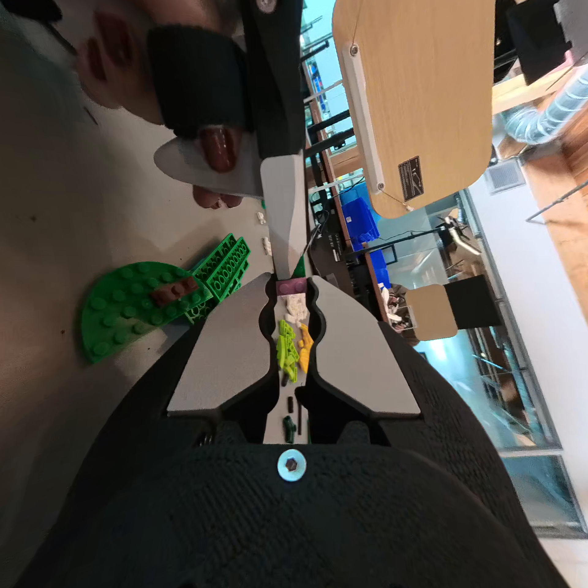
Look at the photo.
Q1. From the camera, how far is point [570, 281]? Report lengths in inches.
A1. 117.4 inches

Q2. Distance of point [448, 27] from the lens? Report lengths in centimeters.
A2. 36.1 centimeters

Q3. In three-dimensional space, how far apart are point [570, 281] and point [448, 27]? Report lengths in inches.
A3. 160.6 inches

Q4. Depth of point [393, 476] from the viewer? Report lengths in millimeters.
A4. 48 millimeters

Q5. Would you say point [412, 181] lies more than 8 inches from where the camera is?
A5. yes

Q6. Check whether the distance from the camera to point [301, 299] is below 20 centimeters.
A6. no

